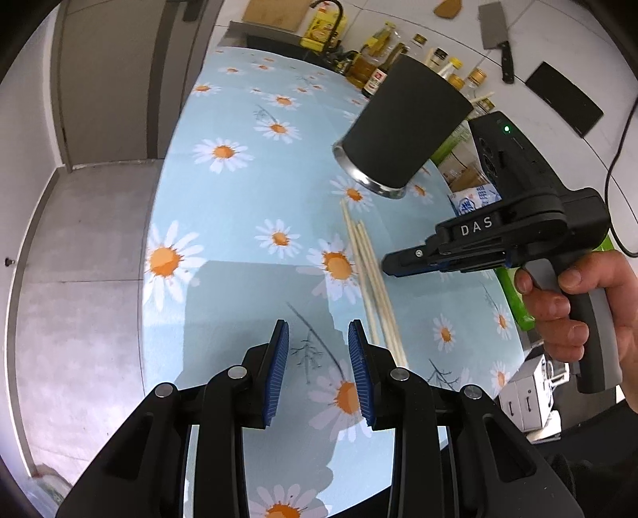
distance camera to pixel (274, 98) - 0.33 meters
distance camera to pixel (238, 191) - 0.20 meters
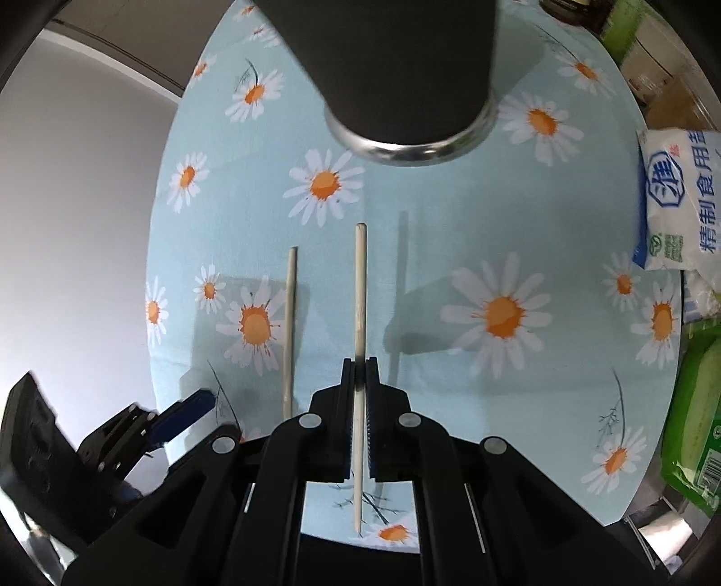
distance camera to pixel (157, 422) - 0.13 meters
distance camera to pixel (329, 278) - 0.17 meters
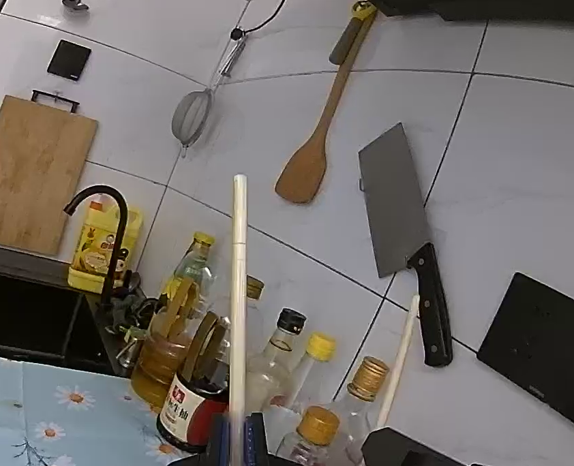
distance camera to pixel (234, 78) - 0.98 meters
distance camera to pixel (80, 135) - 0.94 meters
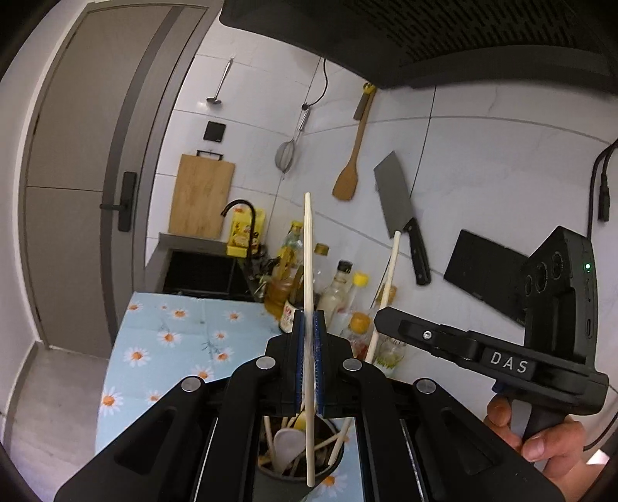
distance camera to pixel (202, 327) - 0.54 meters
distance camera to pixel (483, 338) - 0.09 meters
